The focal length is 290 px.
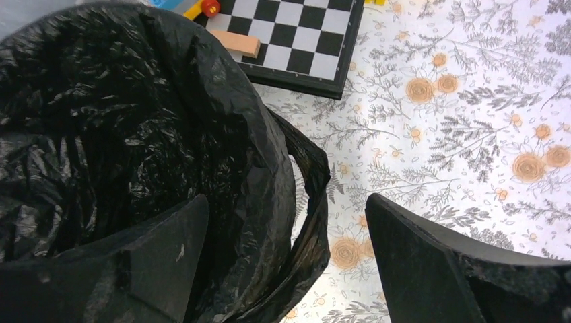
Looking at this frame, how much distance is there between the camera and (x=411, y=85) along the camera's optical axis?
0.435 m

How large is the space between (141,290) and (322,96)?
1.332 ft

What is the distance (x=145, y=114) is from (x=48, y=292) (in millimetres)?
267

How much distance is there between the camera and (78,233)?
0.250 m

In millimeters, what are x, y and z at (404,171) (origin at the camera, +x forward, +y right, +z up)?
(422, 169, -9)

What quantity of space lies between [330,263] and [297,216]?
3.27 inches

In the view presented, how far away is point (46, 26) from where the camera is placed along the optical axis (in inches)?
7.99

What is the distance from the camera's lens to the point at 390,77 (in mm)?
441

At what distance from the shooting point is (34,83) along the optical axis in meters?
0.227

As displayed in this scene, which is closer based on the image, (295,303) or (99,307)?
(99,307)

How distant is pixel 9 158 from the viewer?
221 mm

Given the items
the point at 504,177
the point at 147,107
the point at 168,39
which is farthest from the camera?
the point at 504,177

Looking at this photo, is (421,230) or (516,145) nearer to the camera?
(421,230)

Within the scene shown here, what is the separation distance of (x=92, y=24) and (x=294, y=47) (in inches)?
10.92

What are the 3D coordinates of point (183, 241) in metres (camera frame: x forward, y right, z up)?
(0.114, -0.041, -0.030)

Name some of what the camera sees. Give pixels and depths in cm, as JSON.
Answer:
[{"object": "bag", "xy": [135, 121], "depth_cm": 29.5}]

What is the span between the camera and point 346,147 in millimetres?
438

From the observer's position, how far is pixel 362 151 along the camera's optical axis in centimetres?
43.4
